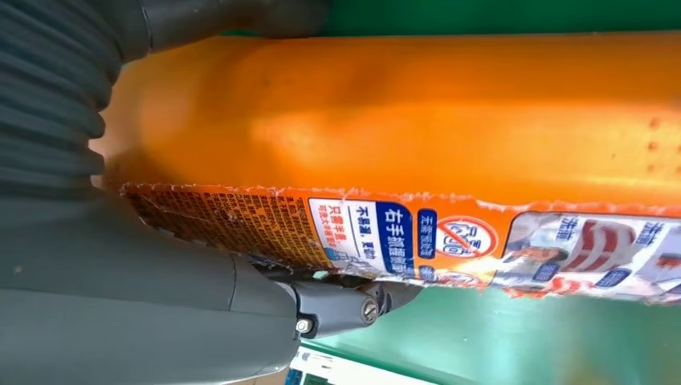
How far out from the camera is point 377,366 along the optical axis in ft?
1.879
